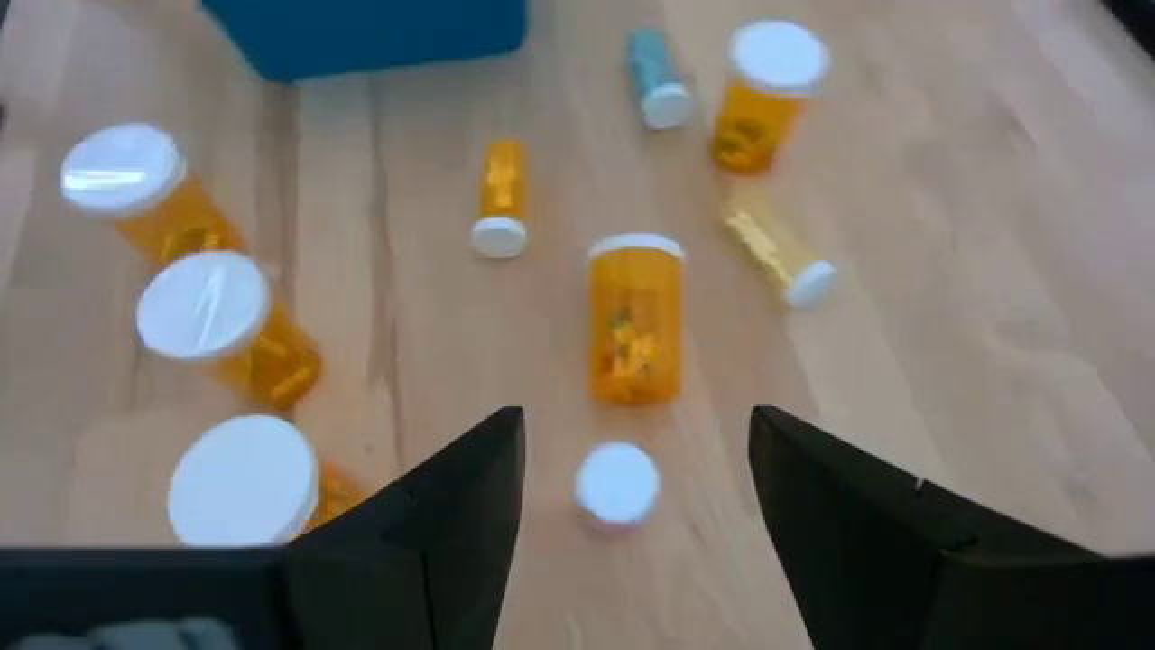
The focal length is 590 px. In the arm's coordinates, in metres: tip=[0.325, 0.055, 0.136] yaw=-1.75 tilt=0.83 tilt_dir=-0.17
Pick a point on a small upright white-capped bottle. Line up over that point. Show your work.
Small upright white-capped bottle: pixel (618, 486)
Going straight down, the gripper lands at: (617, 510)
Error right in the picture ≈ 0.001 m
Error up in the picture ≈ 0.007 m
Picture right, in the arm's axes = (cos(yaw), sin(yaw)) = (cos(-1.75), sin(-1.75)) = (-0.178, -0.984)
Picture up, in the arm's axes = (-sin(yaw), cos(yaw)) = (0.984, -0.178)
Move = error right × picture right + error up × picture up = 0.001 × (-0.178, -0.984) + 0.007 × (0.984, -0.178) = (0.007, -0.002) m
New position = tip + move = (0.325, 0.055) + (0.007, -0.002) = (0.332, 0.053) m
Length of the move = √(0.007² + (-0.002)²) = 0.007 m
Lined up already (within 0.02 m)? 0.007 < 0.02, so yes
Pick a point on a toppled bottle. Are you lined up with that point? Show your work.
Toppled bottle: pixel (632, 316)
Going straight down, the gripper lands at: (617, 510)
Error right in the picture ≈ 0.010 m
Error up in the picture ≈ 0.086 m
Picture right, in the arm's axes = (cos(yaw), sin(yaw)) = (cos(-1.75), sin(-1.75)) = (-0.178, -0.984)
Picture up, in the arm's axes = (-sin(yaw), cos(yaw)) = (0.984, -0.178)
Move = error right × picture right + error up × picture up = 0.010 × (-0.178, -0.984) + 0.086 × (0.984, -0.178) = (0.083, -0.025) m
New position = tip + move = (0.325, 0.055) + (0.083, -0.025) = (0.408, 0.030) m
Length of the move = √(0.083² + (-0.025)²) = 0.087 m
Lined up (within 0.02 m)? 0.087 ≥ 0.02, so no
